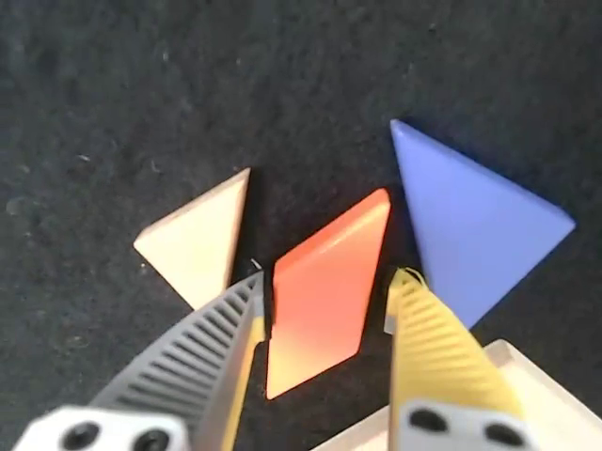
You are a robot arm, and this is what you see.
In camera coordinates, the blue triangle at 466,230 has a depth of 3.8 in.
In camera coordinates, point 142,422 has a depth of 2.8 in.
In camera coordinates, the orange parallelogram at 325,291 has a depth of 4.2 in.
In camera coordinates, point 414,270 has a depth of 4.3 in.
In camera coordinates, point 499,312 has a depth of 4.6 in.
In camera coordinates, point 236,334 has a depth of 3.8 in.
